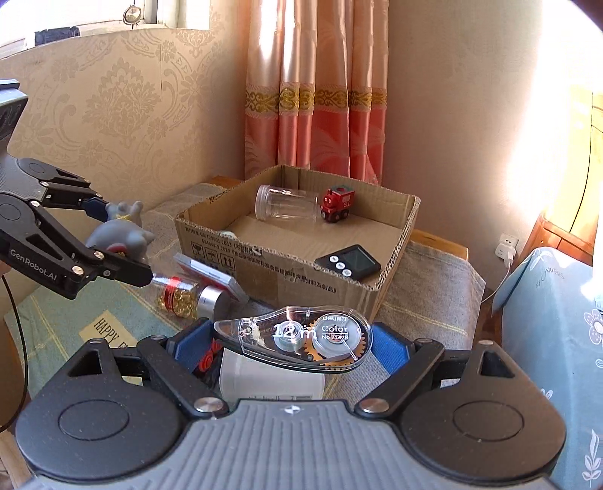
**Question:** what depth is the surface at (121, 428) at
**Answer:** Roughly 1.7 inches.

**Question:** How far would I have to move to get from the surface at (269, 346) to the surface at (480, 58) in a straight line?
**Answer:** Roughly 44.2 inches.

**Question:** Going by depth from the camera, is the surface at (104, 64) the nearer one relative to the surface at (269, 346)?
**Answer:** No.

**Question:** For this image, is the camera closer to the surface at (413, 189) or not, when compared with the surface at (192, 314)?
**Answer:** No.

